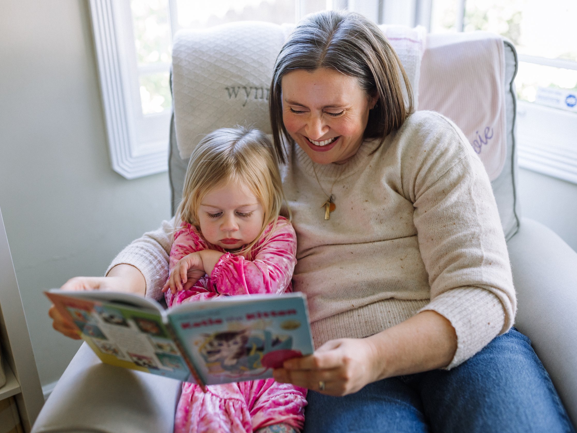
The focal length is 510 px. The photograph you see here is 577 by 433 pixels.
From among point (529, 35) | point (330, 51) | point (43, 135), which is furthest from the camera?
point (529, 35)

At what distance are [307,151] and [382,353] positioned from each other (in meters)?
0.51

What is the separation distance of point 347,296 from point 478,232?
0.30m

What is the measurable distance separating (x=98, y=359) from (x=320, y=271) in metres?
0.49

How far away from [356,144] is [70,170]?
88 centimetres

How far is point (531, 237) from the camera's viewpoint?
1354 mm

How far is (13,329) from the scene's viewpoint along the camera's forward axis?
112cm

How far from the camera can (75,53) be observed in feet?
4.68

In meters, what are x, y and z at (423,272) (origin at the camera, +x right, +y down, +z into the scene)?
(0.28, 0.12, 1.06)

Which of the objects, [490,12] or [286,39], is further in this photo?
[490,12]

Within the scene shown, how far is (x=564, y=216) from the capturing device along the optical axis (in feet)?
5.27

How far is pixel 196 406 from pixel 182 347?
0.24 metres

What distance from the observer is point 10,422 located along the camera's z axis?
1282 millimetres

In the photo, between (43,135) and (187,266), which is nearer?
(187,266)

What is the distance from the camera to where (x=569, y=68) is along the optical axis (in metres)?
1.63

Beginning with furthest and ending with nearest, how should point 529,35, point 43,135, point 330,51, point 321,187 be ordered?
1. point 529,35
2. point 43,135
3. point 321,187
4. point 330,51

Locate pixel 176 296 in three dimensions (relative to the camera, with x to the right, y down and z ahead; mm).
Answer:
(-236, 170, 1068)

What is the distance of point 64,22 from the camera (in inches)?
54.6

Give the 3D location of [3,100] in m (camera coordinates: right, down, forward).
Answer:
(-0.77, -0.31, 1.35)

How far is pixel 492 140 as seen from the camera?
4.42 ft

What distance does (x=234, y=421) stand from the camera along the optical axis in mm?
910

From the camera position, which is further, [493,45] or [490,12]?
[490,12]

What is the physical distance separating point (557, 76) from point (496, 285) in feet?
3.58
